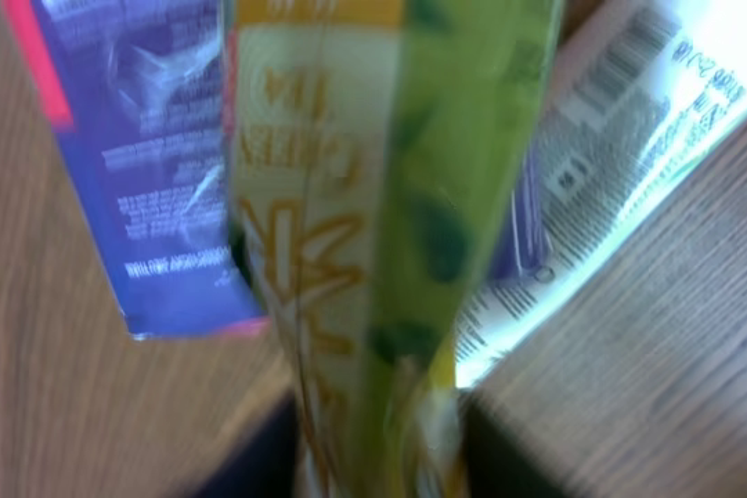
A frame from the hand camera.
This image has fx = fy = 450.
Prompt: Which piece, left or right, would the barcode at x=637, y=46 land in if the picture were sliced top to bottom at a point between the purple packet at x=523, y=248 and the barcode?
Response: right

Prompt: If this photo were rotated 90 degrees counterclockwise, would the barcode be below or above the purple packet at x=523, y=248?
Response: above

